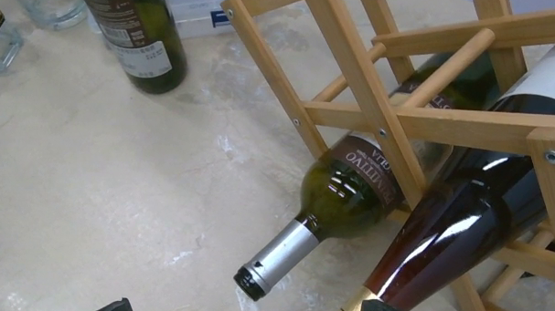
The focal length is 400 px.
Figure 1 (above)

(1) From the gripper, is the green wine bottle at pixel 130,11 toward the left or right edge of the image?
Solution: left
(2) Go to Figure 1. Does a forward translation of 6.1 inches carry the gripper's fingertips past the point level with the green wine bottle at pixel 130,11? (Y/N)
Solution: N
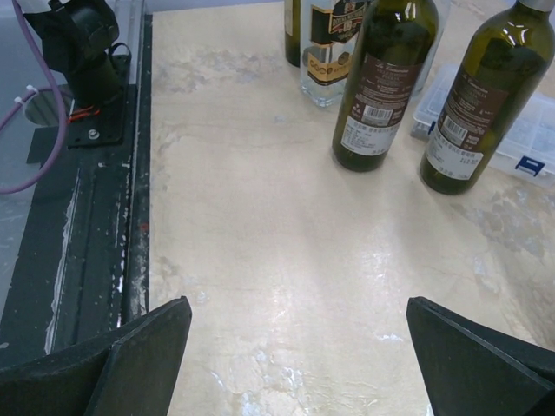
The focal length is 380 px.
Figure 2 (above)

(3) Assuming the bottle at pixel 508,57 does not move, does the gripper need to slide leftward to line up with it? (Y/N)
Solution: N
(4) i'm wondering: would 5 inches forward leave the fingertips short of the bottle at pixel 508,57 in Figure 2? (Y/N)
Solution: Y
